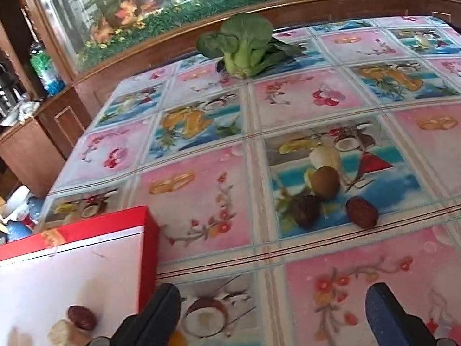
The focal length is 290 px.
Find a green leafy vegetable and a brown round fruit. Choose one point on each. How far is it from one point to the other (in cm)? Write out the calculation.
Green leafy vegetable: pixel (245, 42), depth ≈ 37.0 cm
Brown round fruit: pixel (361, 211), depth ≈ 19.3 cm
Offset across the image ≈ 27.3 cm
Depth offset = 37.0 − 19.3 = 17.7 cm
Distance = √(offset across the image² + depth offset²) = √(27.3² + 17.7²) = 32.5 cm
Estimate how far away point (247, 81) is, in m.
0.404
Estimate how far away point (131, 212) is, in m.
0.221
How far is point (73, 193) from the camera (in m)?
0.305
